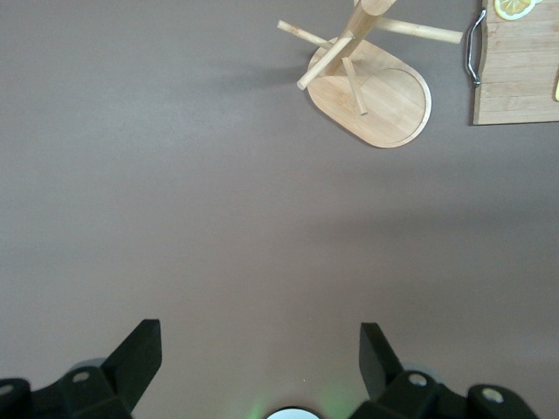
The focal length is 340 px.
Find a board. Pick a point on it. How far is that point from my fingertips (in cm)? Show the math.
Where the fingertips would meet: pixel (261, 341), depth ≈ 16.4 cm
Board: pixel (519, 65), depth ≈ 53.6 cm
Forward = object depth - fingertip depth = 53.6 - 16.4 = 37.2 cm
Right of the fingertips ≈ 38.9 cm
Down from the fingertips ≈ -29.9 cm
Straight-line distance = √(forward² + right² + down²) = √(37.2² + 38.9² + (-29.9)²) = 61.6 cm
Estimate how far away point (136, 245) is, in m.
0.623
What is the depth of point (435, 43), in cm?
54.5
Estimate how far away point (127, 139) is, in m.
0.581
